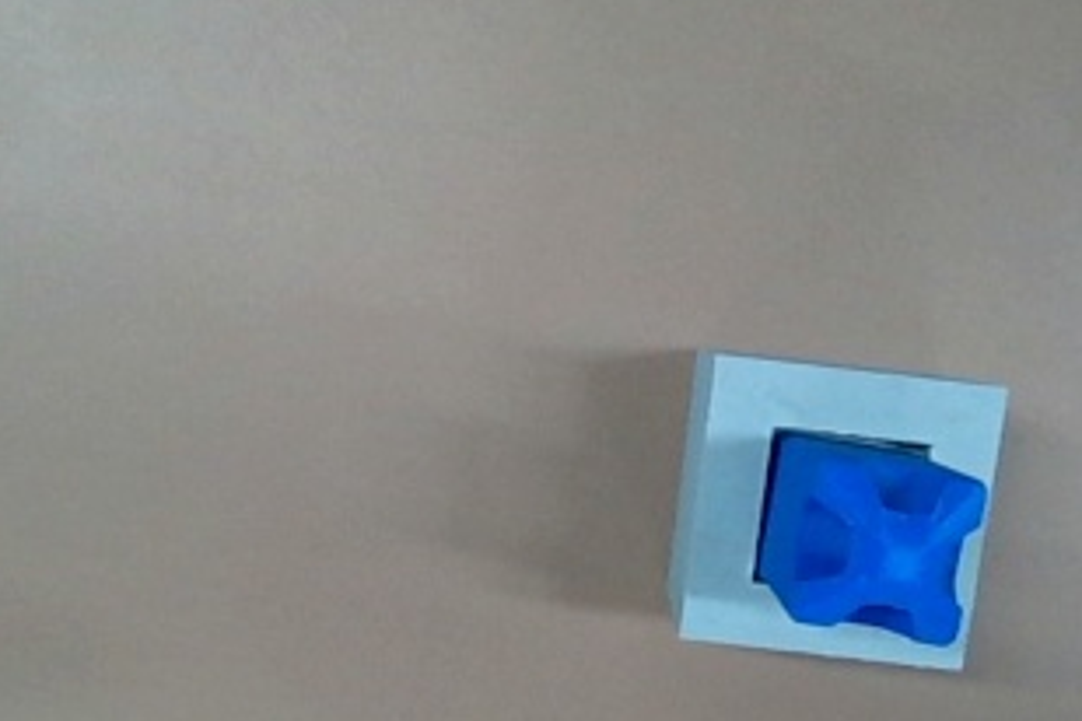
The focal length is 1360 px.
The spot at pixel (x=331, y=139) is 0.0 centimeters above the table.
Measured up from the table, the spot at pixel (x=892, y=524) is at 15.1 centimeters.
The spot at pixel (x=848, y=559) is 14.9 centimeters above the table.
